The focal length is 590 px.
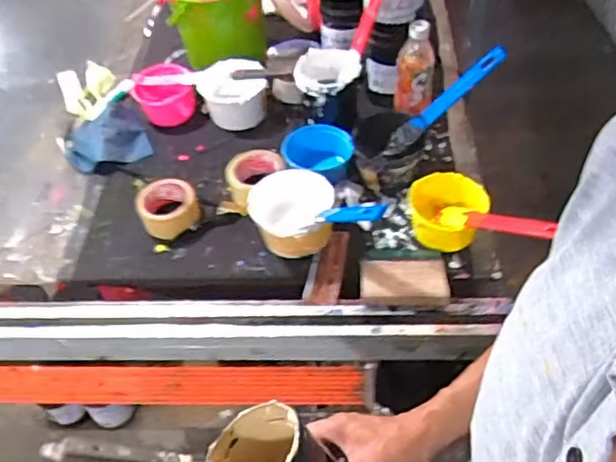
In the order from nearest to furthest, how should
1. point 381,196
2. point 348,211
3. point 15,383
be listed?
point 348,211 < point 381,196 < point 15,383

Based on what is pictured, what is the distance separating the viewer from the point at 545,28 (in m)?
1.853

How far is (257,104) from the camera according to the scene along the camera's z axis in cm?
108.5

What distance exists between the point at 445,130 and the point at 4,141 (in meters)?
0.813

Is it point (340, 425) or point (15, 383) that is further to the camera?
point (15, 383)

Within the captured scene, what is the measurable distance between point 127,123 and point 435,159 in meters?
0.559

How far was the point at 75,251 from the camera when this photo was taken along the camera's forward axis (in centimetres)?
94.3

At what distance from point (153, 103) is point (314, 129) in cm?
32.5

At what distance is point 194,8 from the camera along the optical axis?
3.521 feet

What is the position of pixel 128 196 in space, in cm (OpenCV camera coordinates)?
(-30.7, -5.8, 101.3)

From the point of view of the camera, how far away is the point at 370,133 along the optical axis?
0.948 meters

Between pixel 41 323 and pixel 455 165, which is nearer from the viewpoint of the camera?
pixel 41 323

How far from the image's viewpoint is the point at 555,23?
72.79 inches

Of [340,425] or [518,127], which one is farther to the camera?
[518,127]

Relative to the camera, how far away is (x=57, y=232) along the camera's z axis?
38.23 inches

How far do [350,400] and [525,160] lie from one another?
4.061 feet

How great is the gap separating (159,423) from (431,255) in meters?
0.851

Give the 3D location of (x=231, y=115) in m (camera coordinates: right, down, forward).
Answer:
(-0.141, -0.212, 1.088)

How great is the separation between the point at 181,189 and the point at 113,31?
574 mm

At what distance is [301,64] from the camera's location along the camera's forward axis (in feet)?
3.084

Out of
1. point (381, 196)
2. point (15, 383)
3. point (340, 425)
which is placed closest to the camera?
point (340, 425)

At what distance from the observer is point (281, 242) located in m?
0.859

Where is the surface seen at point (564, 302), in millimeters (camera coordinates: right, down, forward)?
(132, 37, 305)
